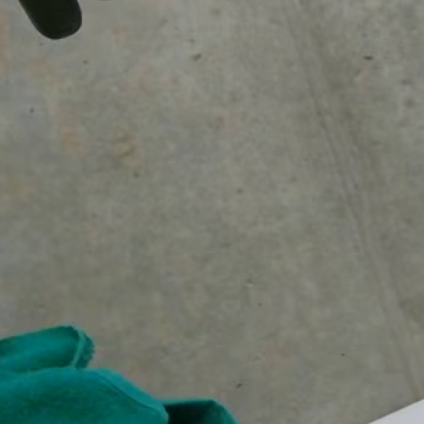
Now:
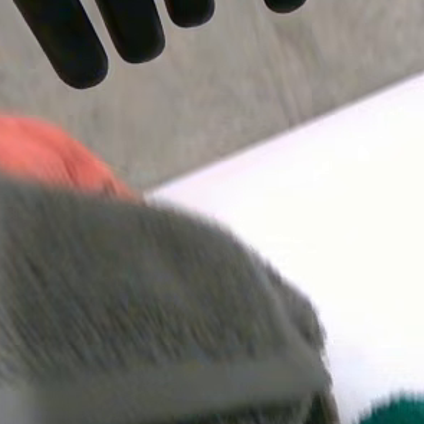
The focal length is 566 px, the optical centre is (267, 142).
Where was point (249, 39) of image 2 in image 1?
[377, 316]
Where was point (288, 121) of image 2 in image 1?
[412, 392]
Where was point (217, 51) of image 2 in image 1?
[348, 327]
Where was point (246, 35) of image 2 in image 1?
[374, 312]
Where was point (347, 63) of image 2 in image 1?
out of view
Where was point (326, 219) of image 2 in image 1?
out of view
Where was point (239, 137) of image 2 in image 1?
[367, 408]
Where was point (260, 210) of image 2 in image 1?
out of view
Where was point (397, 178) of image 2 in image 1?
out of view
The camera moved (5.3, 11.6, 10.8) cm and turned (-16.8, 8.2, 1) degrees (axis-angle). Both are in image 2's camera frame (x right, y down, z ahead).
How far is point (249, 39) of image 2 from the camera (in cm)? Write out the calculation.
Match in image 1: (377, 316)
Lens distortion: small
With the camera's turn undone = (377, 316) rotated by (16.8, -8.2, -1) degrees = (293, 142)
Disparity in y = 142 - 39 = 103 px
Pixels from centre = 142 - 142 = 0 px
Depth = (focal length * move down - pixels from centre * move ahead) / disparity = (566 * 11.6 - 0 * 10.8) / 103 = (6565.6 - 0) / 103 = 6565.6 / 103 = 63.7 cm
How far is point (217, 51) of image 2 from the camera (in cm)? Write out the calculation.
Match in image 1: (348, 327)
Lens distortion: small
With the camera's turn undone = (348, 327) rotated by (16.8, -8.2, -1) degrees = (266, 153)
Disparity in y = 153 - 51 = 102 px
Pixels from centre = 153 - 142 = 11 px
Depth = (focal length * move down - pixels from centre * move ahead) / disparity = (566 * 11.6 - 11 * 10.8) / 102 = (6565.6 - 118.8) / 102 = 6446.8 / 102 = 63.2 cm
